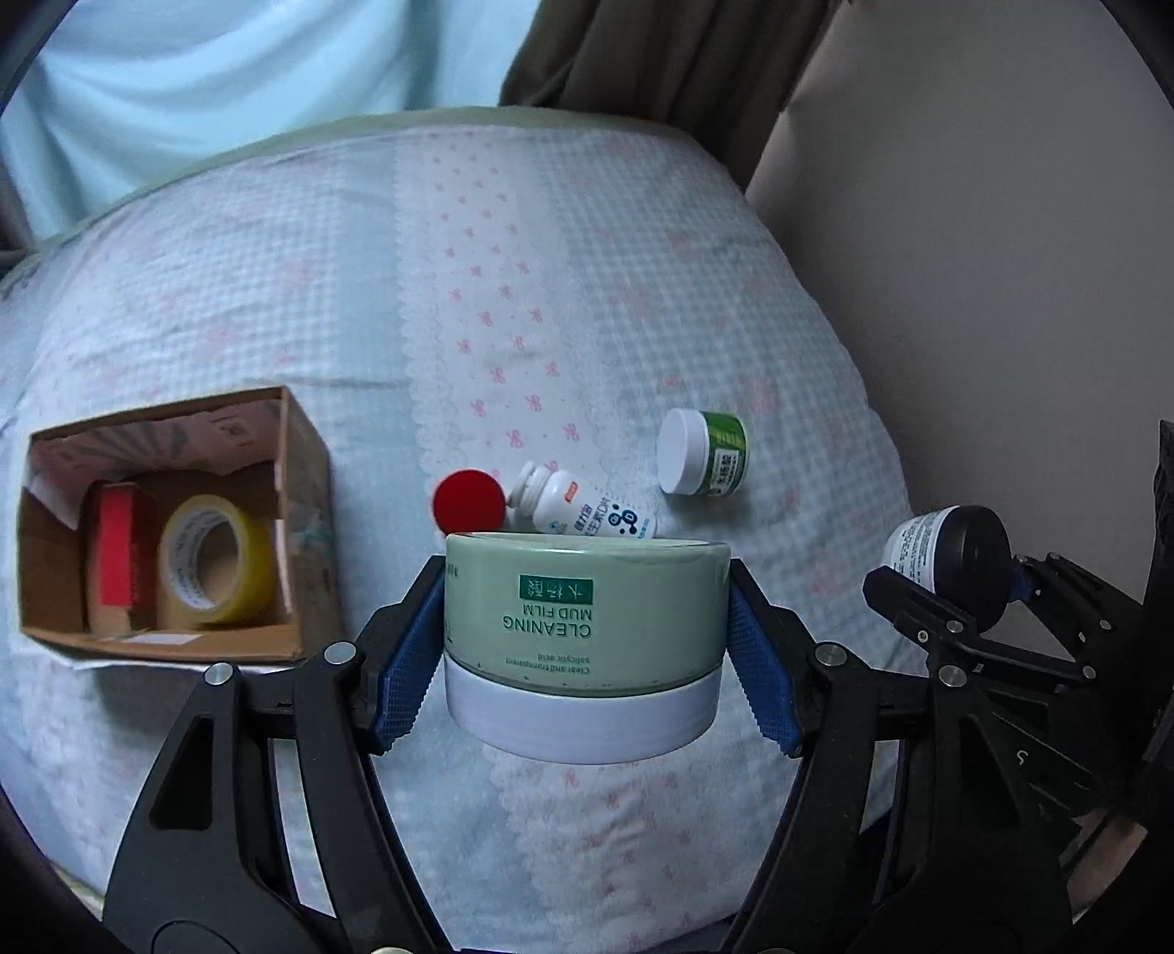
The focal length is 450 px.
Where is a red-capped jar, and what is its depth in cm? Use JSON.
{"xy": [468, 501], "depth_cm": 29.9}
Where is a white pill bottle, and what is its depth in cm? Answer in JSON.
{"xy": [580, 507], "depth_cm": 30.9}
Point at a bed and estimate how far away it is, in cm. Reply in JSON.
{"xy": [294, 309], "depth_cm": 35.3}
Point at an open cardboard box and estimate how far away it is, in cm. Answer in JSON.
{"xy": [305, 470], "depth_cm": 25.6}
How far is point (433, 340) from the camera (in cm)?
37.5
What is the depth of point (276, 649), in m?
0.184
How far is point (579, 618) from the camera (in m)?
0.071
